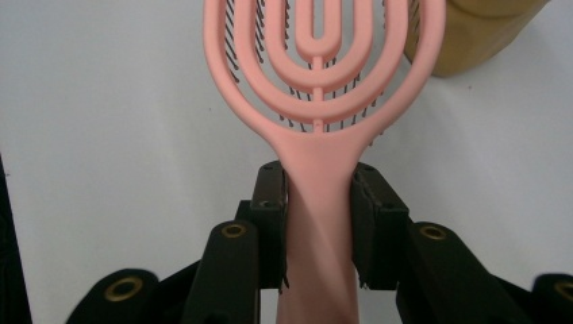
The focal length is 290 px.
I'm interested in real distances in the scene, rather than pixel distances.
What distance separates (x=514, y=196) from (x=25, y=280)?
0.978ft

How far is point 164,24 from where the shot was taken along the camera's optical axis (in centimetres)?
21.2

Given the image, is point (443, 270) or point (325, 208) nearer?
point (443, 270)

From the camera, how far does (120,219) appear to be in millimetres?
175

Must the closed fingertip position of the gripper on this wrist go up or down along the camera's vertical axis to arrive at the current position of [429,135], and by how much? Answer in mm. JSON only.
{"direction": "up", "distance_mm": 24}

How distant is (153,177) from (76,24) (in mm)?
130

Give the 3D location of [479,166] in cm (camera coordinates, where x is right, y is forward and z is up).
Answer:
(12.7, 19.1, -0.3)

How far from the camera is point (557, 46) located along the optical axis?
21.8cm

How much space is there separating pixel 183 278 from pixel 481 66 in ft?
0.789

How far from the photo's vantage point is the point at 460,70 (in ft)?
0.638

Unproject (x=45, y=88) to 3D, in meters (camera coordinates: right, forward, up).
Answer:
(-0.162, 0.196, 0.049)

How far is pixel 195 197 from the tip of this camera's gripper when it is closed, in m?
0.095

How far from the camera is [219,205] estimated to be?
180mm

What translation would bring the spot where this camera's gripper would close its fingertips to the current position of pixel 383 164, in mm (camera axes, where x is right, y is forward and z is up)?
(54, 77, 5)

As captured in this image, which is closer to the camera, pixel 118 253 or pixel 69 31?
pixel 118 253

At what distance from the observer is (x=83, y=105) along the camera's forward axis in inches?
7.61

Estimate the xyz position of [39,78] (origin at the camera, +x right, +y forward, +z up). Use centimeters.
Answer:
(-16.7, 19.7, 5.6)

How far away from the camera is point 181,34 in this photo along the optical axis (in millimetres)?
210

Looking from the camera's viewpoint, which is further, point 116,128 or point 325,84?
point 116,128

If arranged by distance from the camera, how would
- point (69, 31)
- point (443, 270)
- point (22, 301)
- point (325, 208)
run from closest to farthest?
point (443, 270) → point (325, 208) → point (22, 301) → point (69, 31)

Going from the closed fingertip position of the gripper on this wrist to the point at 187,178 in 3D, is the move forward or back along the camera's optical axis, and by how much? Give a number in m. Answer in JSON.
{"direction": "forward", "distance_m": 0.071}

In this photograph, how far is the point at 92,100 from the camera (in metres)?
0.195

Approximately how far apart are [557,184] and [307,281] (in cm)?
20.7

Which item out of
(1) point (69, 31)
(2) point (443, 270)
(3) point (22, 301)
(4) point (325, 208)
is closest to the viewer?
(2) point (443, 270)

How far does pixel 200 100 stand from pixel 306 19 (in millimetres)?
136

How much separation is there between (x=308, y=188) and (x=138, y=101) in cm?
16.6

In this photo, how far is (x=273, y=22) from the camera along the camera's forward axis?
0.077 meters
